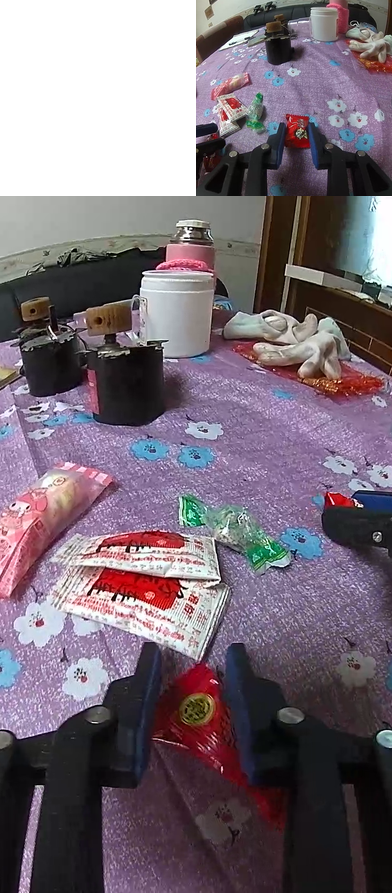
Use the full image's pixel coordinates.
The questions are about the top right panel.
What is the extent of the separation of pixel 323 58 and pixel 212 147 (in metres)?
0.23

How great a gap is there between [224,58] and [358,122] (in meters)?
0.46

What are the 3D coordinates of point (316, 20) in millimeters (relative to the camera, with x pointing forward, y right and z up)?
(237, 63, 219)

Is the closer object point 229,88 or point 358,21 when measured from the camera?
point 229,88

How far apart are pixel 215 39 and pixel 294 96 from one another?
156.8cm

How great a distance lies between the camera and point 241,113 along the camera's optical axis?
146 millimetres

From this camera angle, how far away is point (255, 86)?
0.638 feet

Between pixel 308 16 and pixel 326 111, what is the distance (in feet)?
4.28

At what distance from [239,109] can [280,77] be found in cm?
9.4

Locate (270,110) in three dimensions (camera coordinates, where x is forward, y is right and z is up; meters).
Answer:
(0.156, -0.035, -0.018)

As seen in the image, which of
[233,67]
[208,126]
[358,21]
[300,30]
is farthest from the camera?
[358,21]

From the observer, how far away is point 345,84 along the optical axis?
0.15 m

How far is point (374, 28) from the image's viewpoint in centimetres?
61.7

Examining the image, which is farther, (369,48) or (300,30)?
(300,30)

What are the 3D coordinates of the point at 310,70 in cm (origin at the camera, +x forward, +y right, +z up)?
(19.7, 3.1, 5.2)

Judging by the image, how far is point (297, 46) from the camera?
9.95 inches

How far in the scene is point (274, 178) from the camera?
9.5cm

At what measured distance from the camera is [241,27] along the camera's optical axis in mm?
1333

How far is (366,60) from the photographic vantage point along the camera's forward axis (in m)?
0.18

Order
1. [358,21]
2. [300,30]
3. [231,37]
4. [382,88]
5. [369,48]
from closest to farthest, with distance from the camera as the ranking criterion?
[382,88]
[369,48]
[300,30]
[358,21]
[231,37]

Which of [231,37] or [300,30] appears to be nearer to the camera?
[300,30]

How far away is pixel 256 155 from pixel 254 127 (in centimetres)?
6.5

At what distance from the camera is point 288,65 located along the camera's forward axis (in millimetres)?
215
